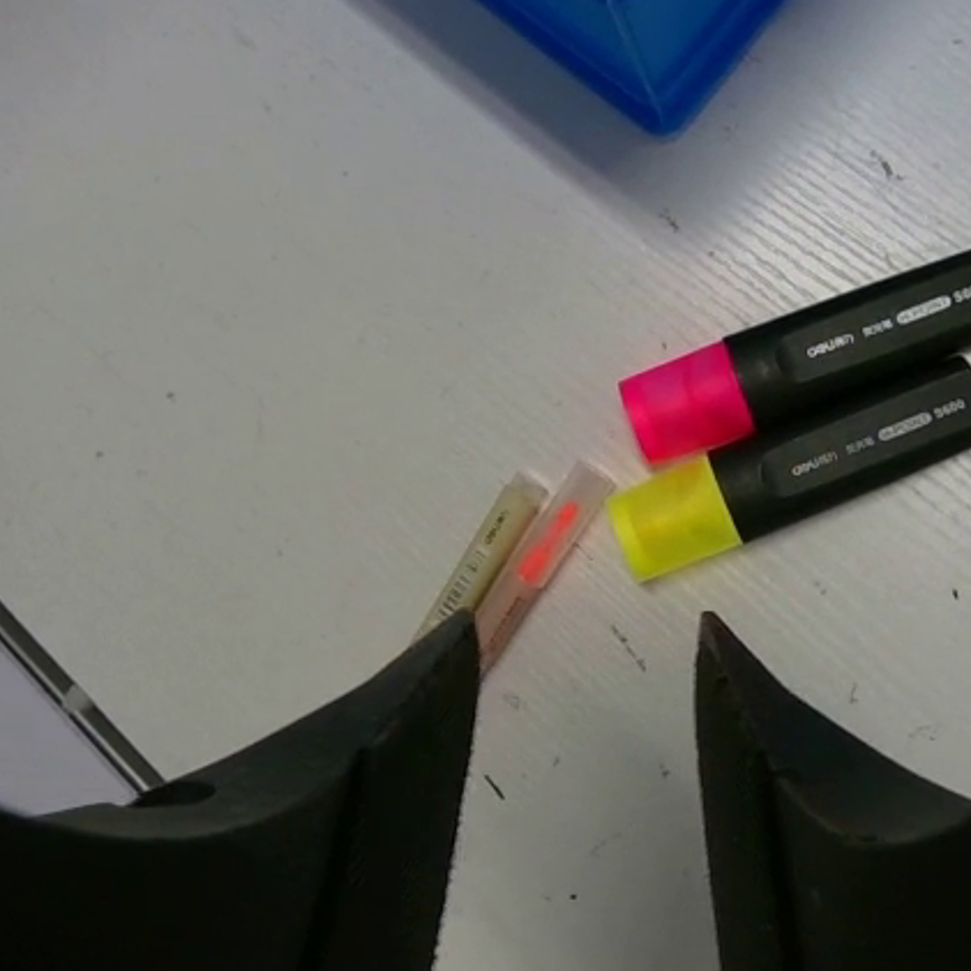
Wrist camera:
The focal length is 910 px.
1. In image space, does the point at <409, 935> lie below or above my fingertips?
below
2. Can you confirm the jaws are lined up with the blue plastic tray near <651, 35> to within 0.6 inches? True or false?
false
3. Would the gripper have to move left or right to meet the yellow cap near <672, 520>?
right
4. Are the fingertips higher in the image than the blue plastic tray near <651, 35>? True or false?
false
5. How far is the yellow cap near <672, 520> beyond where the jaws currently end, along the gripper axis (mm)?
approx. 76 millimeters
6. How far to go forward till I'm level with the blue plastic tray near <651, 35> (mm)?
approx. 149 millimeters
